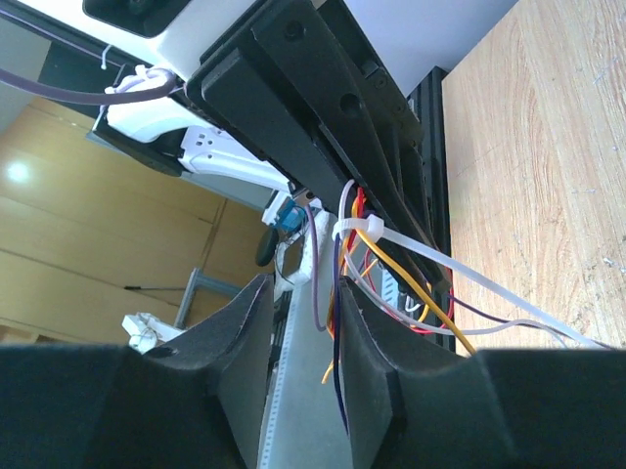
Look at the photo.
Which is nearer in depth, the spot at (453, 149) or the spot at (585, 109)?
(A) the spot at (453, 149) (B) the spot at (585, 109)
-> (B) the spot at (585, 109)
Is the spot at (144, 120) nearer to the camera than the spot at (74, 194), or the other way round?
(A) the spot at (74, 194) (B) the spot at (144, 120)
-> (B) the spot at (144, 120)
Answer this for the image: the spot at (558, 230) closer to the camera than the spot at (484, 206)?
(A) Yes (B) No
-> (A) Yes
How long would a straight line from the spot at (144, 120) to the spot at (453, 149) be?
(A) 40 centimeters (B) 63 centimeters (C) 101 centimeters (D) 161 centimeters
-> (A) 40 centimeters
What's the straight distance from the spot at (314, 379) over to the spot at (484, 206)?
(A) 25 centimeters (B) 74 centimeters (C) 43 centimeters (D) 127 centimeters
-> (C) 43 centimeters
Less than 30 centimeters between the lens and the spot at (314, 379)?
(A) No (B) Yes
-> (A) No
